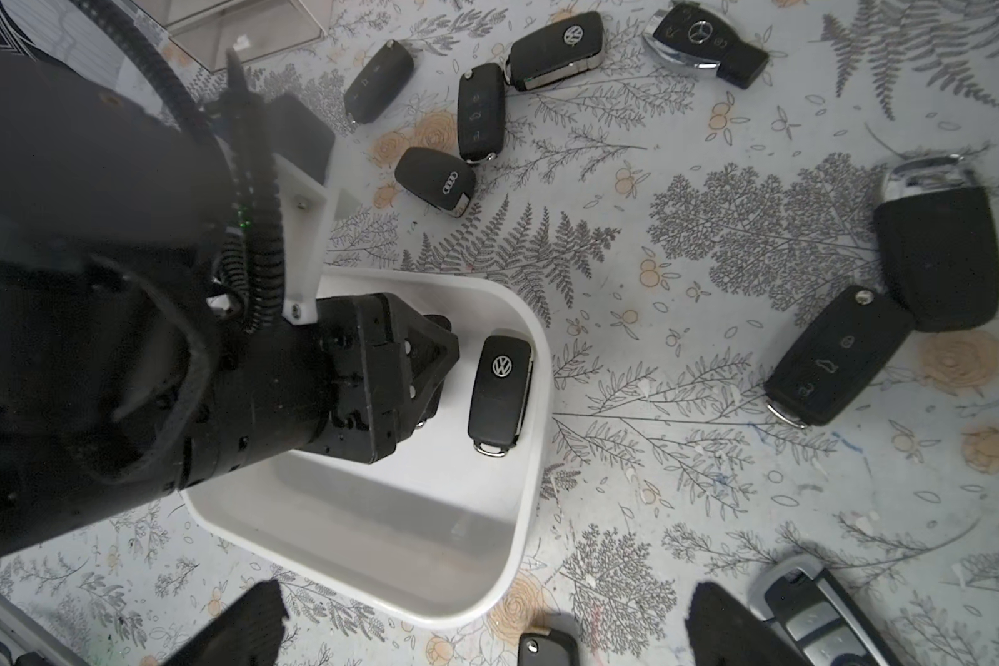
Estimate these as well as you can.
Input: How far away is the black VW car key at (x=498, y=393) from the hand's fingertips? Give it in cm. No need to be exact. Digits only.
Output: 17
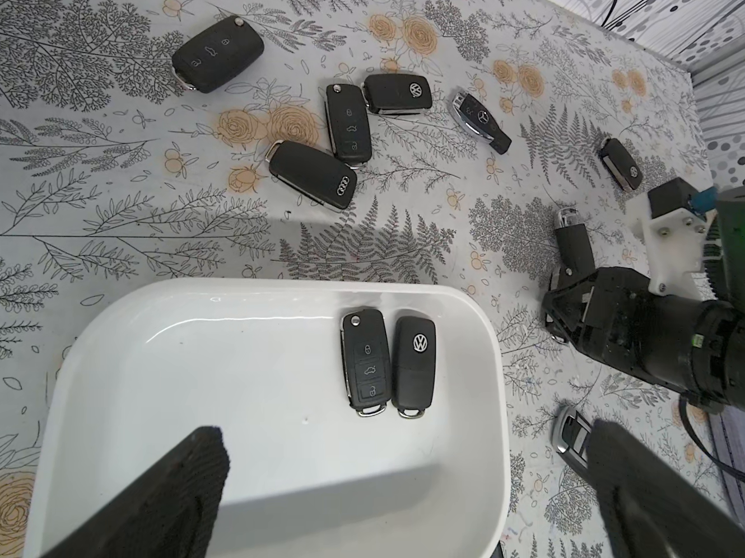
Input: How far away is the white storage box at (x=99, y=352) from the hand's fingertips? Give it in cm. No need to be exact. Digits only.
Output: 17
